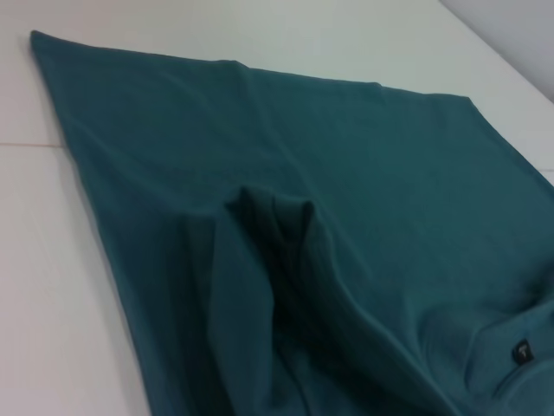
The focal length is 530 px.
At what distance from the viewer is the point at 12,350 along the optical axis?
0.231 meters

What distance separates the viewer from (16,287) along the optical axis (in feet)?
0.830

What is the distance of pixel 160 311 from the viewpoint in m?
0.275

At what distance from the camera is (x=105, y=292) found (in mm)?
270

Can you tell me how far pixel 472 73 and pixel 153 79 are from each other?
564mm

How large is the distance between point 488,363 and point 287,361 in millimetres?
141

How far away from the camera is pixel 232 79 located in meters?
0.485

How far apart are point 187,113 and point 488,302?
0.886 feet

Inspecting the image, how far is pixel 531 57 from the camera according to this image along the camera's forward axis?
0.937 meters

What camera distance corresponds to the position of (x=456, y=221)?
46.4 cm

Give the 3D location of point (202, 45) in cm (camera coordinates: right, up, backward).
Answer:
(-6.7, 16.2, -51.5)

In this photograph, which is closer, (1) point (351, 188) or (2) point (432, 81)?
(1) point (351, 188)

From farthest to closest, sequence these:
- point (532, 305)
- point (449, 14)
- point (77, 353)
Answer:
1. point (449, 14)
2. point (532, 305)
3. point (77, 353)

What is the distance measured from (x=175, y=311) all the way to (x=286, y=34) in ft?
1.446

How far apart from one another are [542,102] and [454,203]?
1.593ft

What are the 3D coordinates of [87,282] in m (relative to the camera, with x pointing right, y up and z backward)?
(-0.094, -0.036, -0.271)

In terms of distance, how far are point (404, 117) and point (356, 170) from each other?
16.0 cm

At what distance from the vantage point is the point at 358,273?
35.7 cm

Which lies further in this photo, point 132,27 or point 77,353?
point 132,27

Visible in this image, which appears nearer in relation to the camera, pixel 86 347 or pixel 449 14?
pixel 86 347

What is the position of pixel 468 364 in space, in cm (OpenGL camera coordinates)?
(12.3, -9.5, -33.2)

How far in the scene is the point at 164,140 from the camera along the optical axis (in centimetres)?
38.0

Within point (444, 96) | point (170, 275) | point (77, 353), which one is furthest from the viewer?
point (444, 96)
